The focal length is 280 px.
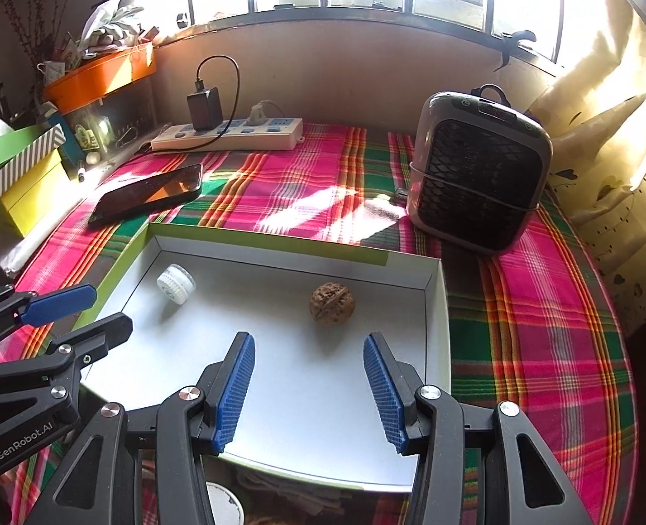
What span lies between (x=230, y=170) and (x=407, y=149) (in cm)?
26.1

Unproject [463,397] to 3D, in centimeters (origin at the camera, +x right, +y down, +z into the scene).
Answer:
(9.3, 8.7, 15.1)

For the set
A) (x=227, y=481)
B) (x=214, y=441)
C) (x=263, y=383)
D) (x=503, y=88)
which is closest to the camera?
(x=214, y=441)

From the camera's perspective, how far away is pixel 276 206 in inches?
10.92

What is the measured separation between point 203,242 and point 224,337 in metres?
0.083

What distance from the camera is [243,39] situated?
0.379 metres

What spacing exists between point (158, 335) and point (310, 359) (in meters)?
0.113

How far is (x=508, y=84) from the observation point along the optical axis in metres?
0.315

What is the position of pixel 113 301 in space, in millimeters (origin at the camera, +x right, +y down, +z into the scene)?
(-165, 30, 174)

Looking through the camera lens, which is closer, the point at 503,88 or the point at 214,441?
the point at 214,441

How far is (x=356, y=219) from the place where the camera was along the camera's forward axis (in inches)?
10.42

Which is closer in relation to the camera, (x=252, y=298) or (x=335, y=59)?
(x=252, y=298)

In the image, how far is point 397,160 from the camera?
359 millimetres

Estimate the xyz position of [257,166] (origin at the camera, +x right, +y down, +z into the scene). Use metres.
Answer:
(-0.082, -0.123, 0.336)

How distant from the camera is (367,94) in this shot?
1.367 ft

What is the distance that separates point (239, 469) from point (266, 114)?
1.469ft

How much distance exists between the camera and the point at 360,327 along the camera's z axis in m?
0.185

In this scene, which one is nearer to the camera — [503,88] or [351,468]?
[351,468]

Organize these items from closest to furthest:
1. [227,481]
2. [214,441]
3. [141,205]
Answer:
1. [214,441]
2. [227,481]
3. [141,205]

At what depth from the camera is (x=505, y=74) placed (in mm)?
305

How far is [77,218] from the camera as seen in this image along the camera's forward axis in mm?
278

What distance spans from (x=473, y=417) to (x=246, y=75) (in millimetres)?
578

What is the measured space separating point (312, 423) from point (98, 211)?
0.348 m
